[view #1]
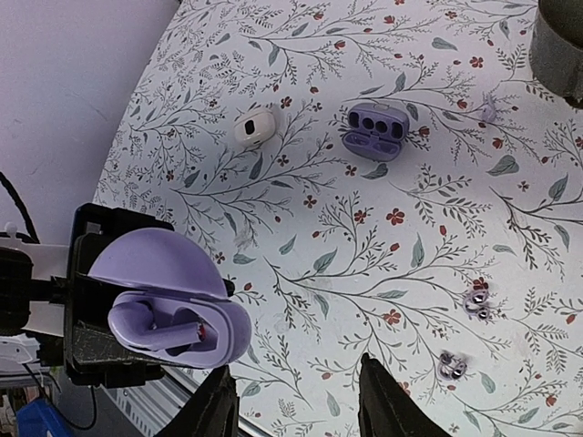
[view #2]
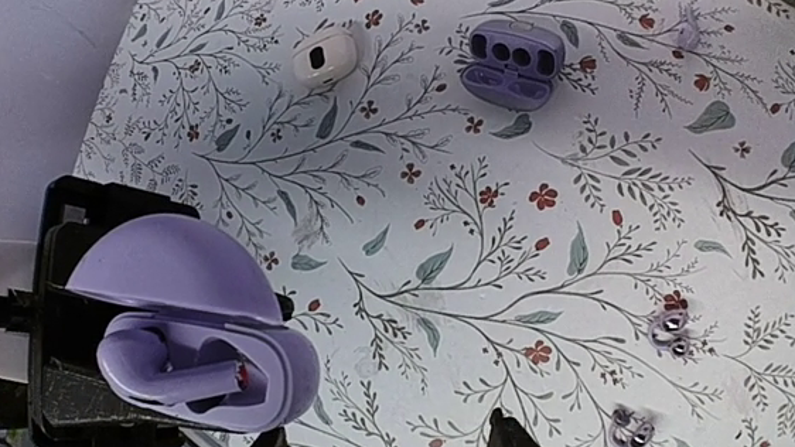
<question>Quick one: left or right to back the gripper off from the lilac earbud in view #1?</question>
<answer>right</answer>
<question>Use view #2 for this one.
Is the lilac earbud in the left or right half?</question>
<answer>left</answer>
